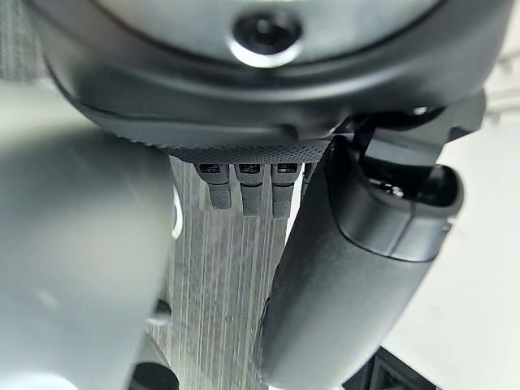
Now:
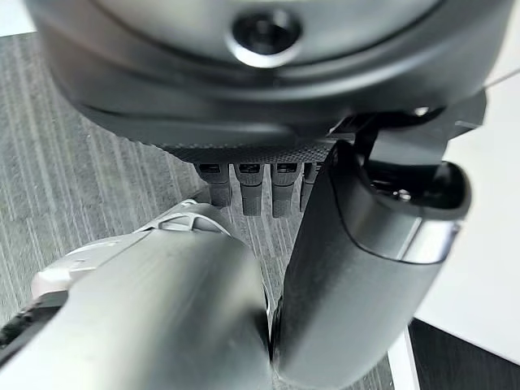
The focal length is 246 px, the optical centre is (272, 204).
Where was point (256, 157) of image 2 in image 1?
on the gripper
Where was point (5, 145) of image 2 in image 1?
out of view
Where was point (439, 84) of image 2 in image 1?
on the gripper
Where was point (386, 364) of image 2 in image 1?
hidden
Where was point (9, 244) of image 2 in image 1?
out of view
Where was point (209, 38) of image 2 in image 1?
on the gripper
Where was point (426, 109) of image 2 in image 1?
on the gripper
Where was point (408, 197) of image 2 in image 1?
on the gripper
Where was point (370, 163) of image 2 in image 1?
on the gripper
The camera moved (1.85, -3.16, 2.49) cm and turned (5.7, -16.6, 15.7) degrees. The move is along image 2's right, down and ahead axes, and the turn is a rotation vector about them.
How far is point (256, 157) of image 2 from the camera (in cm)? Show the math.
Same point in image 1: it moves with the camera, so can't triangulate
Depth by eye ≈ 9.5 cm
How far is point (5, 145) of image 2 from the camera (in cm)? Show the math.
Same point in image 1: out of view, so can't triangulate
Depth by eye ≈ 54.0 cm
